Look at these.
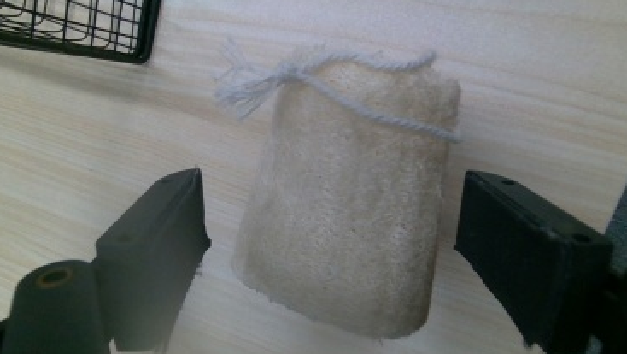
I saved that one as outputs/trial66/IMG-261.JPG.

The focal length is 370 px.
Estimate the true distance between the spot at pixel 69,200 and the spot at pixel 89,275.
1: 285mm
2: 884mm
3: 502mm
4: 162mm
4
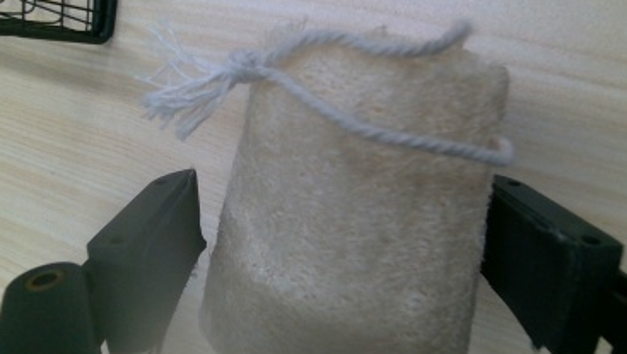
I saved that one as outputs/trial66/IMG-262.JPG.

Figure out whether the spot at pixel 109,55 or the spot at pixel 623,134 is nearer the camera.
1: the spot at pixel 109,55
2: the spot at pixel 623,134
2
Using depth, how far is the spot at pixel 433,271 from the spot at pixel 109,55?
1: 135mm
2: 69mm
1
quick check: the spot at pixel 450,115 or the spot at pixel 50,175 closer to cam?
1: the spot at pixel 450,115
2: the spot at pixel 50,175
1
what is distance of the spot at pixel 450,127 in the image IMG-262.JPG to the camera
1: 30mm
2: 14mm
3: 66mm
3
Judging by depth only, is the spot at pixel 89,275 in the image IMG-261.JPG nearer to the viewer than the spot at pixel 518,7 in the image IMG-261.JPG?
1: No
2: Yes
2
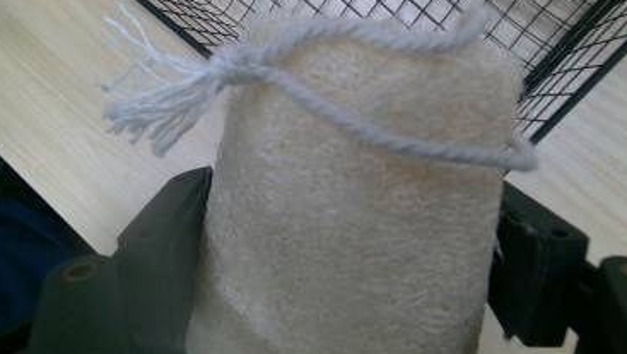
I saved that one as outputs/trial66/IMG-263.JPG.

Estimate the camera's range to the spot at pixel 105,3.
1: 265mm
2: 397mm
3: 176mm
1
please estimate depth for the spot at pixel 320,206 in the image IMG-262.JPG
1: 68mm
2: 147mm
1
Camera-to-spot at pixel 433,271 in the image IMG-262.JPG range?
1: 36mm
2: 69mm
2
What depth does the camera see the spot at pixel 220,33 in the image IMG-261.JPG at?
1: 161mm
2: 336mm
1
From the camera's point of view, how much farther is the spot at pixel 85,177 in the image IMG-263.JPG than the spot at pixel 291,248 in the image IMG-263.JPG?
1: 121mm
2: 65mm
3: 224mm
3
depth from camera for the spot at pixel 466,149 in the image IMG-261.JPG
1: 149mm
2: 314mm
1
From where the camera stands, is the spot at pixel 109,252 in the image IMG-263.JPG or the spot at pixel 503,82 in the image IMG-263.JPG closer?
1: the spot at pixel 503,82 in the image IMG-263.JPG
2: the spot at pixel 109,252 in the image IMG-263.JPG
1
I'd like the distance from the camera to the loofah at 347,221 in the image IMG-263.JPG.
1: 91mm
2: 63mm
2
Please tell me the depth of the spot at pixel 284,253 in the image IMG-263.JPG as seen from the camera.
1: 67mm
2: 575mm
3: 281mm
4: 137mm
1
